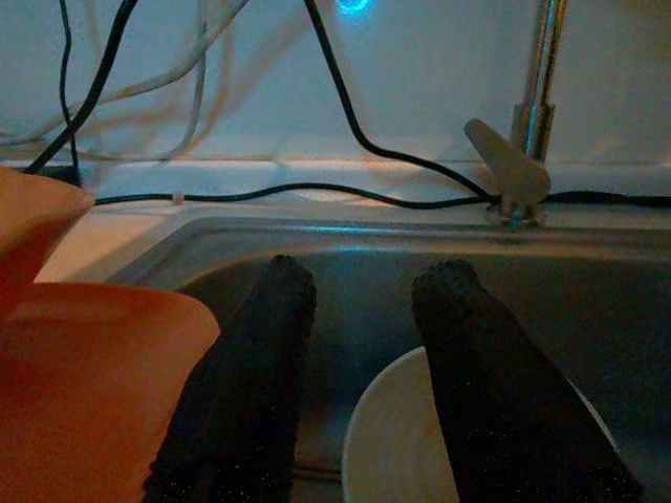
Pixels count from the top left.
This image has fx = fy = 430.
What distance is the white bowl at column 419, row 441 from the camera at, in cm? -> About 28.5 cm.
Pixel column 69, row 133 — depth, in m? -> About 0.333 m.
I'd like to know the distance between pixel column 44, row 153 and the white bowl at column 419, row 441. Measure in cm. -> About 37.6 cm.
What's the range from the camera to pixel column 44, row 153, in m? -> About 0.355 m.
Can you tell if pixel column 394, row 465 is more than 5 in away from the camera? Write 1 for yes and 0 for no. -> 1
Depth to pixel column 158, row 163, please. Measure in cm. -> About 40.6 cm.
